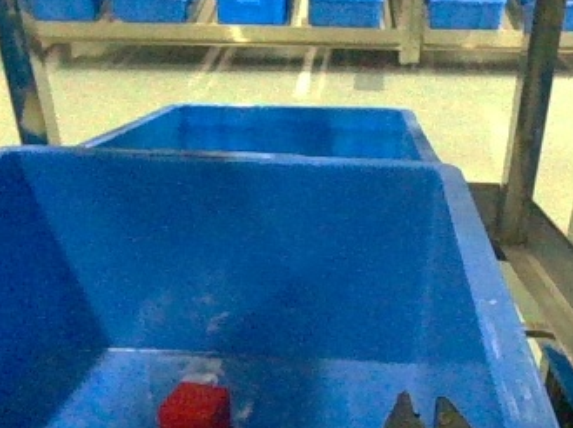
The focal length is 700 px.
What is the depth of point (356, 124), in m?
0.96
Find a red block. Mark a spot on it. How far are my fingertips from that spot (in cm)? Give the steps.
Where the fingertips would meet: pixel (421, 416), depth ≈ 10.1 cm
Red block: pixel (195, 409), depth ≈ 44.9 cm
Ahead = object depth − fingertip depth = 44.9 − 10.1 = 34.8 cm
Right of the fingertips ≈ -11.4 cm
Down from the fingertips ≈ 7.5 cm
Straight-line distance = √(ahead² + right² + down²) = √(34.8² + (-11.4)² + 7.5²) = 37.4 cm
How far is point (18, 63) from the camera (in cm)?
87.4
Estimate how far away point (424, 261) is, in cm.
54.9
